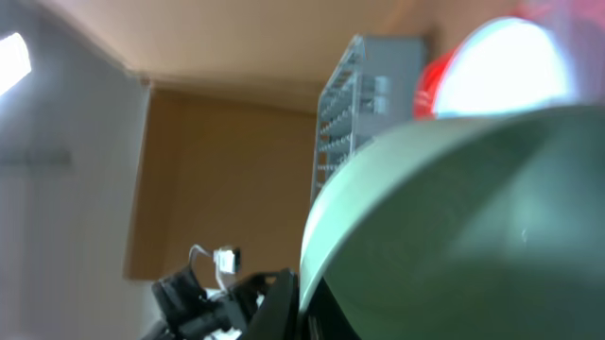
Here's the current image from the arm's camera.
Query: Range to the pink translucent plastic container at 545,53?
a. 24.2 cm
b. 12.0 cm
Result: a. 24.2 cm
